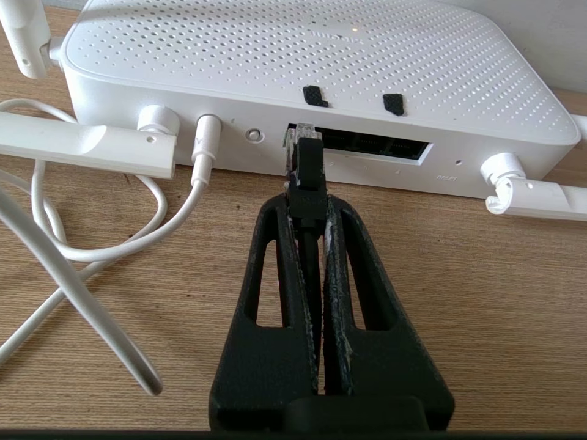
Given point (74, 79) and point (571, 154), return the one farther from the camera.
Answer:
I'd go with point (571, 154).
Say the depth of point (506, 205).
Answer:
Roughly 145mm.
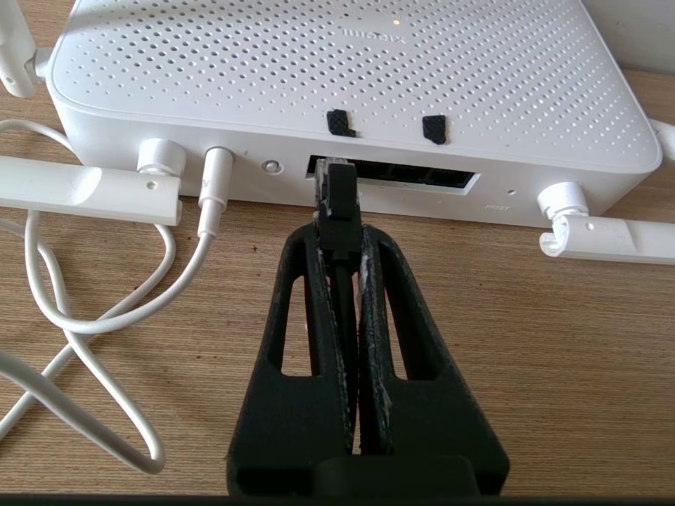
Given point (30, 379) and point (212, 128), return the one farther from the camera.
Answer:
I'd go with point (212, 128).
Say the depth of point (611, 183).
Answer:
Roughly 158mm.
